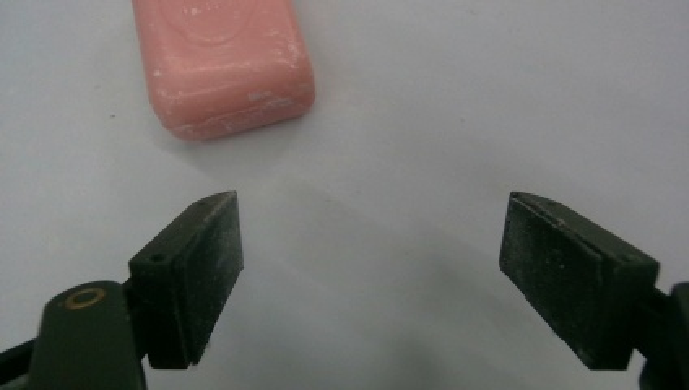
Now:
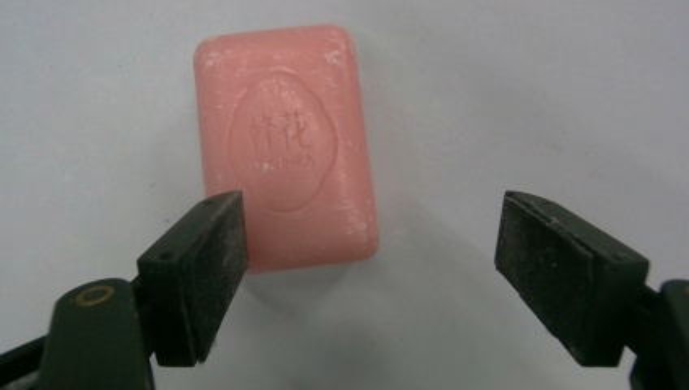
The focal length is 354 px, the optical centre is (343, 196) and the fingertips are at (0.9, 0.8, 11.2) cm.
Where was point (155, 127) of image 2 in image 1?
[98, 39]
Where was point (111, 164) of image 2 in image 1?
[57, 75]
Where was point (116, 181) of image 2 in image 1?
[62, 88]
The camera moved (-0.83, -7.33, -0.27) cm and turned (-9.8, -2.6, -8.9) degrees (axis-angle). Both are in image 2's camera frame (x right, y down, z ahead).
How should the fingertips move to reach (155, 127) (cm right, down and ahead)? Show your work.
In image 1: (98, 39)
Lens distortion: small
Corrected for the turn = (98, 39) rotated by (9.8, 2.6, 8.9) degrees = (130, -73)
Parallax in y = -73 − 127 = -200 px
Pixels from centre = -73 − 196 = -269 px
Depth = (focal length × move down − pixels from centre × move ahead) / parallax = (354 × (-7.33) − (-269) × (-0.27)) / (-200) = (-2594.82 − 72.63) / (-200) = -2667.45 / (-200) = 13.3 cm
Right of the camera = (x − centre x) × depth / focal length = (155 − 343) × 13.3 / 354 = -7.1 cm
Down from the camera = (y − centre y) × depth / focal length = (127 − 196) × 13.3 / 354 = -2.6 cm
Offset = (right, down, depth) − fingertips = (-7.1, -2.6, 13.3) − (0.9, 0.8, 11.2) = (-8.0, -3.4, 2.1) cm
Would the fingertips close on that exact spot? no
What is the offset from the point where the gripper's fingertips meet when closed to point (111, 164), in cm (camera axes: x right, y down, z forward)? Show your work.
In image 1: (57, 75)
Lens distortion: small
Corrected for the turn = (57, 75) rotated by (9.8, 2.6, 8.9) degrees = (87, -37)
Parallax in y = -37 − 164 = -201 px
Pixels from centre = -37 − 196 = -233 px
Depth = (focal length × move down − pixels from centre × move ahead) / parallax = (354 × (-7.33) − (-233) × (-0.27)) / (-201) = (-2594.82 − 62.91) / (-201) = -2657.73 / (-201) = 13.2 cm
Right of the camera = (x − centre x) × depth / focal length = (111 − 343) × 13.2 / 354 = -8.7 cm
Down from the camera = (y − centre y) × depth / focal length = (164 − 196) × 13.2 / 354 = -1.2 cm
Offset = (right, down, depth) − fingertips = (-8.7, -1.2, 13.2) − (0.9, 0.8, 11.2) = (-9.6, -2.0, 2.0) cm
Would the fingertips close on that exact spot? no
